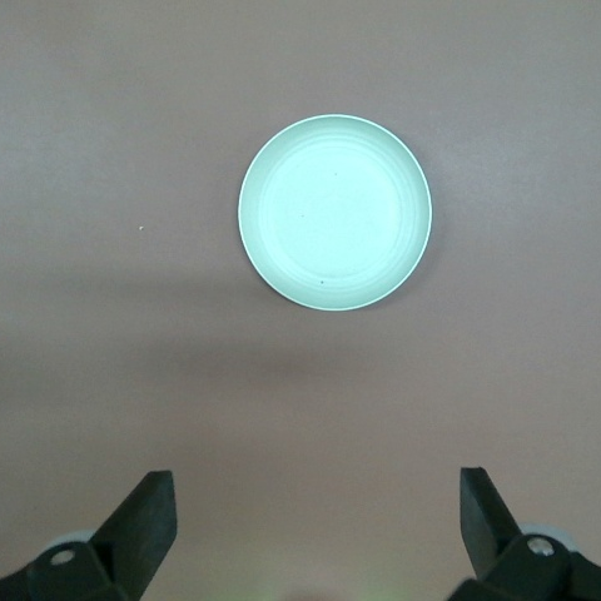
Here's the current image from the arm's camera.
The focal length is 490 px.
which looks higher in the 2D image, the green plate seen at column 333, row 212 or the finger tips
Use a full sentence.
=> The green plate seen at column 333, row 212 is higher in the 2D image.
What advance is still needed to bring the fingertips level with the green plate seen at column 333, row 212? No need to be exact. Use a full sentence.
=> Counting only the direction the gripper points, the green plate seen at column 333, row 212 is ahead of the jaw tips by 430 mm.
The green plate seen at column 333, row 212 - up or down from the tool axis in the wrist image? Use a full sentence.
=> In the camera picture, the jaws need to travel toward the green plate seen at column 333, row 212 by going up.
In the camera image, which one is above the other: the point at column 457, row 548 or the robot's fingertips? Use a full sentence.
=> In the camera image, the robot's fingertips are above the point at column 457, row 548.
